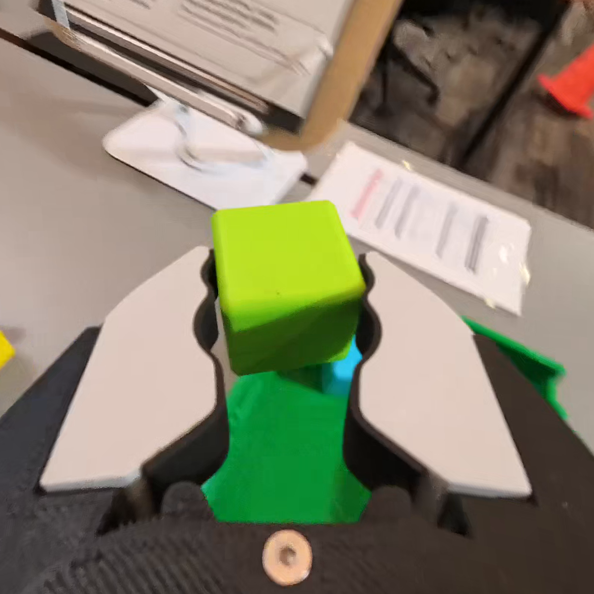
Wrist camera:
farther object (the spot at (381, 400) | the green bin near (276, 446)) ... green bin near (276, 446)
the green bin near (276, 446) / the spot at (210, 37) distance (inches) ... 14
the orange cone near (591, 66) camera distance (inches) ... 91
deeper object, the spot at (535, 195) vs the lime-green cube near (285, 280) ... spot at (535, 195)
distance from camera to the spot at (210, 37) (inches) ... 13
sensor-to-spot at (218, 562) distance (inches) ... 2
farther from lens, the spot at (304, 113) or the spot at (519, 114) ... spot at (519, 114)
